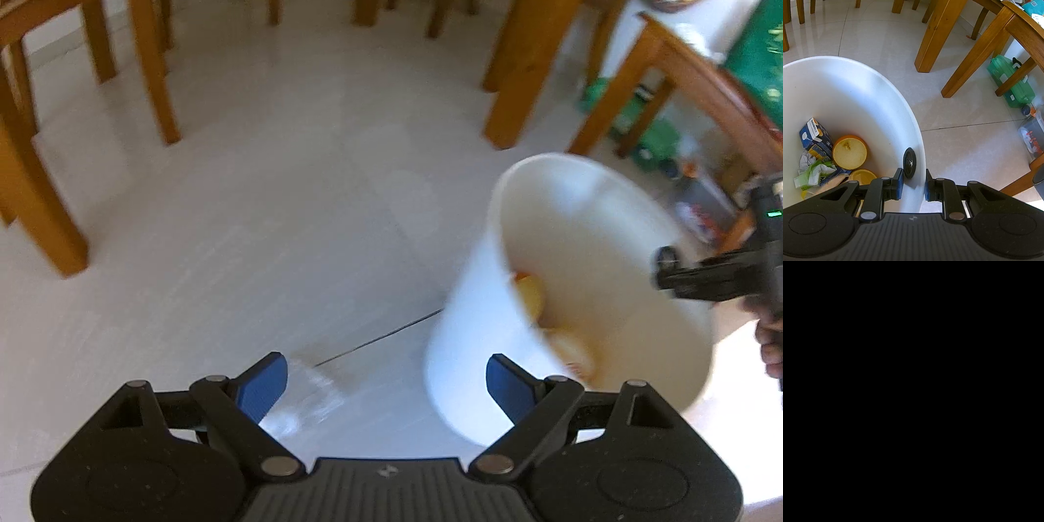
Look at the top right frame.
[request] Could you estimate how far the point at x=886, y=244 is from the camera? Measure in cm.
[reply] About 4.0 centimeters.
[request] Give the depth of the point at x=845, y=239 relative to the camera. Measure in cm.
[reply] About 3.9 centimeters.
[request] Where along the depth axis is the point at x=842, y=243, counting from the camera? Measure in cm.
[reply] About 3.7 centimeters.
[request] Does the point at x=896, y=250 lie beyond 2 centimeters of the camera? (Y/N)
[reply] Y.
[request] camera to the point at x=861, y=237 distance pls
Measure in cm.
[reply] About 4.2 centimeters.
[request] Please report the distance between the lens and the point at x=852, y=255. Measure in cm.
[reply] About 3.3 centimeters.
